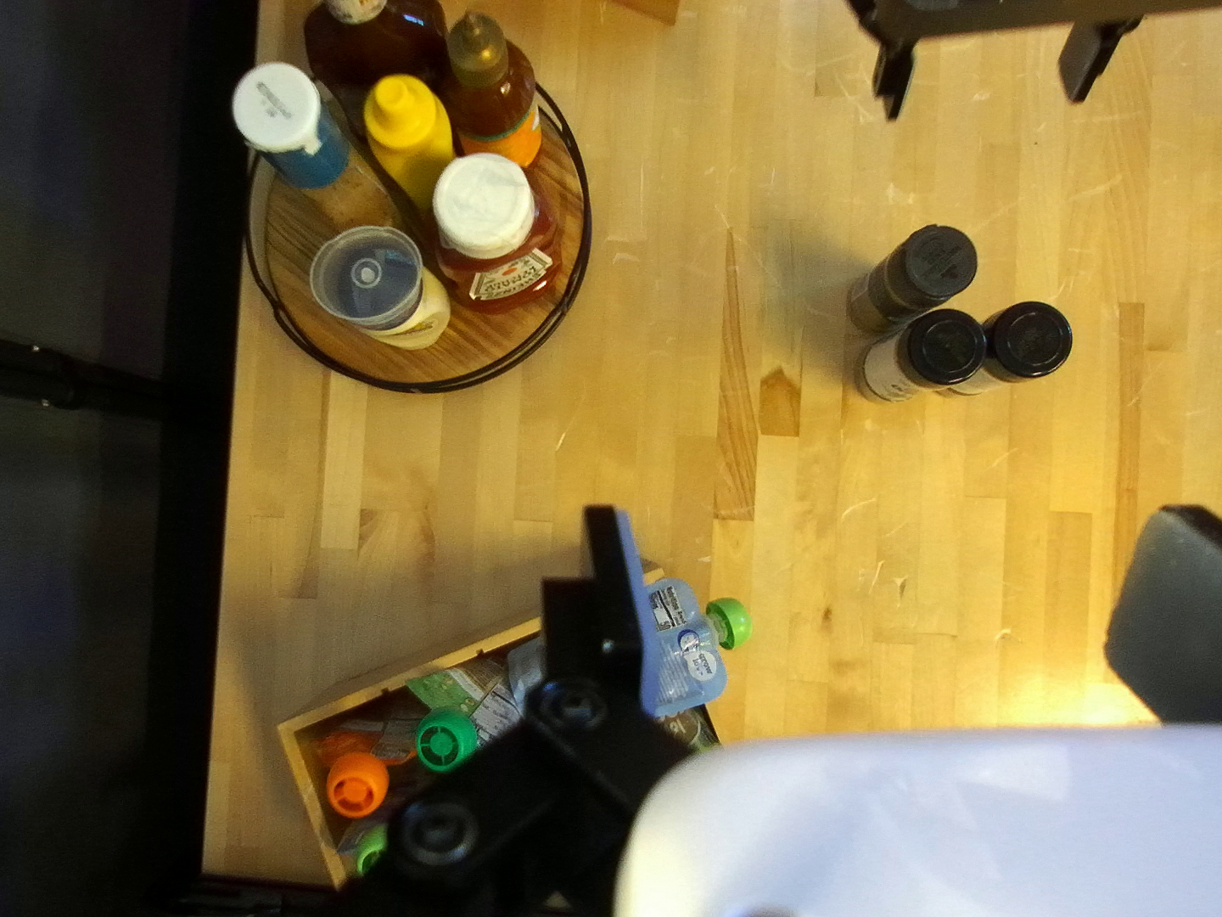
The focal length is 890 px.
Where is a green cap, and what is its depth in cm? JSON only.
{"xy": [446, 734], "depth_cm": 48.9}
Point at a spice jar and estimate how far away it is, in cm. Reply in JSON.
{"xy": [927, 355], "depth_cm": 51.7}
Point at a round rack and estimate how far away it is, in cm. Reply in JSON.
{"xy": [486, 342], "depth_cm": 62.4}
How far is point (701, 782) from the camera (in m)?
0.078
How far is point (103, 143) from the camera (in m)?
0.765
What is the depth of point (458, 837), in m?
0.094
